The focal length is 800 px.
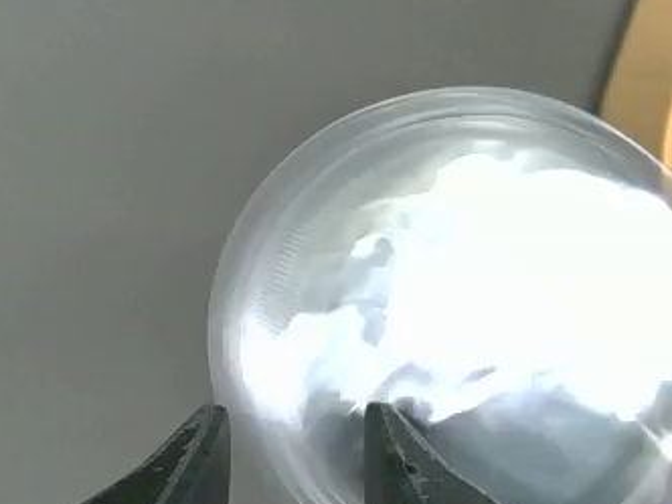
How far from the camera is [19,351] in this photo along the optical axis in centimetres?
22.6

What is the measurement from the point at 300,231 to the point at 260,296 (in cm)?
1.5

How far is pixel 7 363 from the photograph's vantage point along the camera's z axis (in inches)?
8.89

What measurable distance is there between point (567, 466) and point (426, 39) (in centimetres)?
12.6

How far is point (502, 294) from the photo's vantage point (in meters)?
0.153

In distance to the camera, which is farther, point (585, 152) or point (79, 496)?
point (79, 496)

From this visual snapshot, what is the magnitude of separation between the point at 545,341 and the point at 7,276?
148 millimetres

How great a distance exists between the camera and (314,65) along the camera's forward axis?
0.224 m

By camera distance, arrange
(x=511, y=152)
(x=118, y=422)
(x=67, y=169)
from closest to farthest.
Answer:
(x=511, y=152) → (x=67, y=169) → (x=118, y=422)

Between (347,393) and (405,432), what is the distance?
28mm

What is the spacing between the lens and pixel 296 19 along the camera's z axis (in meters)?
0.219

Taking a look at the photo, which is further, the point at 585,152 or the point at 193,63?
the point at 193,63

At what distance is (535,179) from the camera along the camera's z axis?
15.3 centimetres

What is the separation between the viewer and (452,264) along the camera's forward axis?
0.151m

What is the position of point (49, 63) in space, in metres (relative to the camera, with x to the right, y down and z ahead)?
(-0.075, -0.049, 0.209)

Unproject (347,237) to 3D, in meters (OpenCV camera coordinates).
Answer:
(0.002, -0.002, 0.152)

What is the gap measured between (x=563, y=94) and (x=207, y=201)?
0.110 meters

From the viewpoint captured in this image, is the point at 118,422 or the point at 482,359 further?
the point at 118,422

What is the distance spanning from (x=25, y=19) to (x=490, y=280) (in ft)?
0.451

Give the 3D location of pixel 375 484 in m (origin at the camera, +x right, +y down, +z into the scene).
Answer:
(0.006, 0.038, 0.126)

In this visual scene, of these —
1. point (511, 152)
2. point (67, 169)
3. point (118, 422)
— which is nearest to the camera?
point (511, 152)

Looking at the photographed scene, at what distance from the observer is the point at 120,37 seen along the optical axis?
21.1 centimetres

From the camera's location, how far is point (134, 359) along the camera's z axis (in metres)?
0.234
